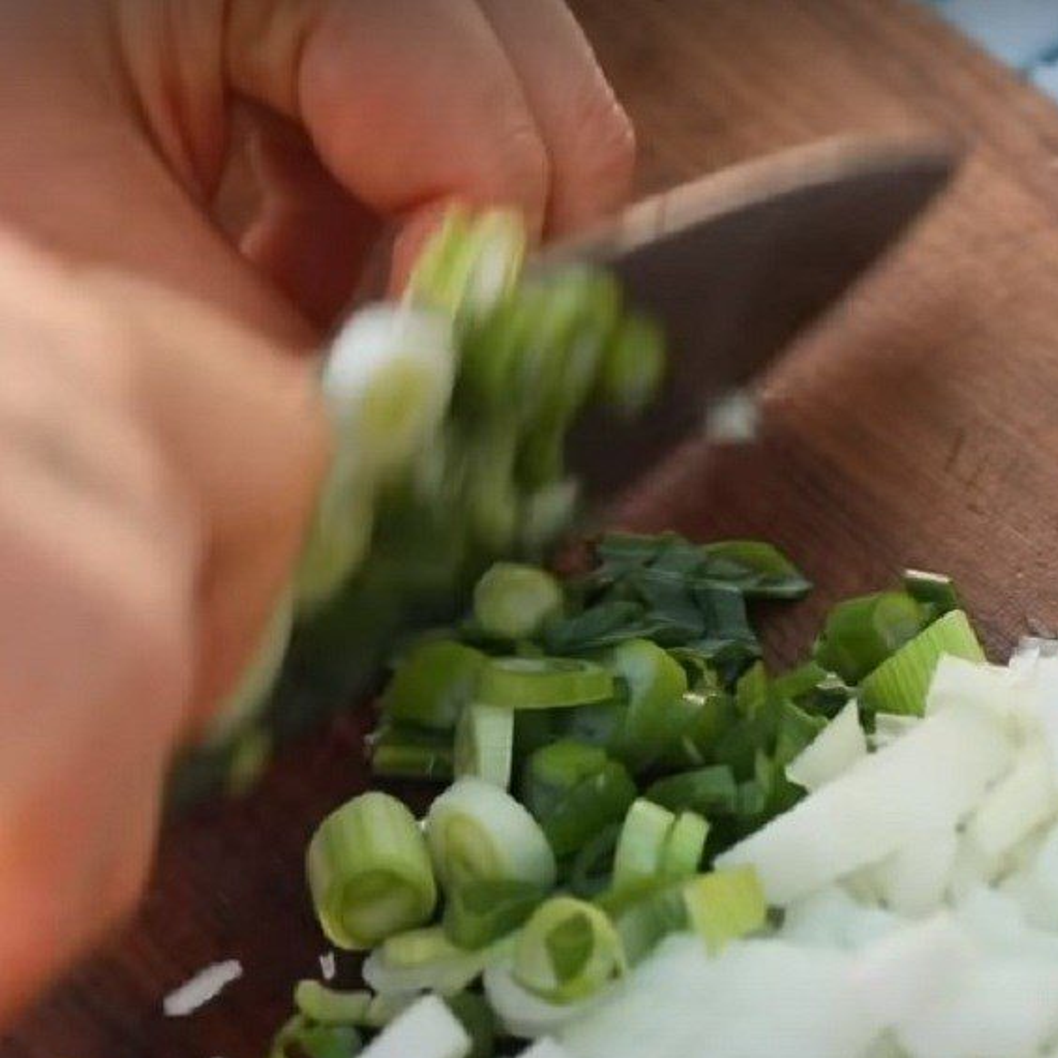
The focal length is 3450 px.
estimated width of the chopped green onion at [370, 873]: 1.6 centimetres
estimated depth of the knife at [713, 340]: 48.3 centimetres
